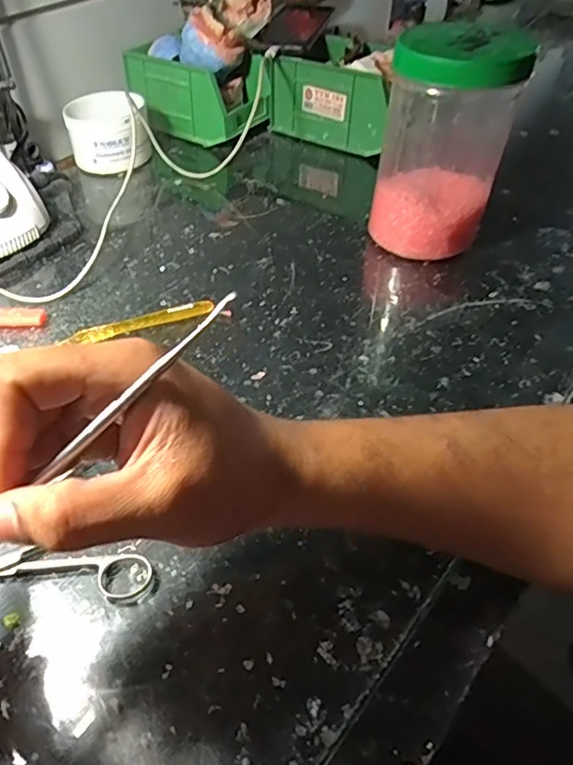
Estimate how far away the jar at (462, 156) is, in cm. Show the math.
Opposite edges: (467, 22), (431, 261)
Real size: about 19.8 cm
Size in pixels = sqrt((467 - 431)^2 + (261 - 22)^2) = 242 px
Focal length: about 570 px
Depth = focal length * real size / size in pixels = 570 * 19.8 / 242 = 46.6 cm
